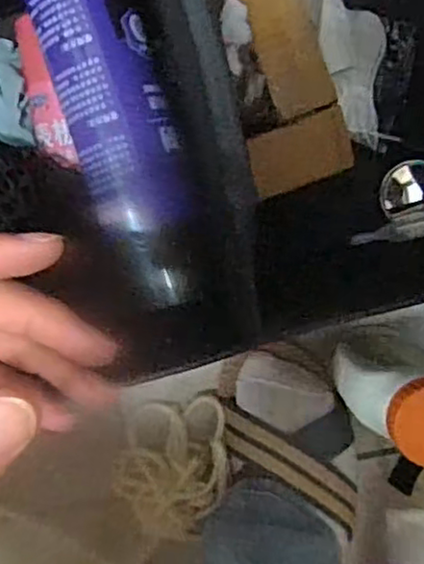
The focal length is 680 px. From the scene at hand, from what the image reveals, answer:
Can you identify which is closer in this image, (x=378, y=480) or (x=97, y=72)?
(x=97, y=72)

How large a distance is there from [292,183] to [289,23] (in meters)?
0.100

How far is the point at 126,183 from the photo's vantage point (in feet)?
1.327

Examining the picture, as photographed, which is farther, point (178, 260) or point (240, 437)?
point (240, 437)

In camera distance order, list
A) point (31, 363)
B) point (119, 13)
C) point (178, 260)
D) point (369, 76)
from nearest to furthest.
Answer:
point (31, 363)
point (119, 13)
point (178, 260)
point (369, 76)

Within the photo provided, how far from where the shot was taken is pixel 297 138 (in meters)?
0.430

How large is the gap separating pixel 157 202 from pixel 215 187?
41 mm

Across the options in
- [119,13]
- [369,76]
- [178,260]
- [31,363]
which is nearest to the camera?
[31,363]

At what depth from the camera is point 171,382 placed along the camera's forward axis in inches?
20.95

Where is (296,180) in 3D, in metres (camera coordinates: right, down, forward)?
(0.055, -0.066, 0.441)

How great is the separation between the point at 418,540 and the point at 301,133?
31.9cm

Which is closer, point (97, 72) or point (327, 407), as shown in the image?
point (97, 72)

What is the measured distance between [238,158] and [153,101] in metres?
0.066

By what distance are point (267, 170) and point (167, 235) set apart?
0.077 metres

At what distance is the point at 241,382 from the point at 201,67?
9.61 inches

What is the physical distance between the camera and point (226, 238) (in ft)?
1.457

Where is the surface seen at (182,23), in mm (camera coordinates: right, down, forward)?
(-18, -153, 397)

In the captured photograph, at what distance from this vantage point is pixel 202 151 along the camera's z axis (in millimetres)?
420

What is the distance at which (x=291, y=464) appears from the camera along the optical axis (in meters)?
0.527

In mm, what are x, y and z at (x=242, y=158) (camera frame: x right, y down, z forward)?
(19, -79, 429)

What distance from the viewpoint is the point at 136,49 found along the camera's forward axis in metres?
0.393

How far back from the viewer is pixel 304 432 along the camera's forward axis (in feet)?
1.729

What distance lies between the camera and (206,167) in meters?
0.423
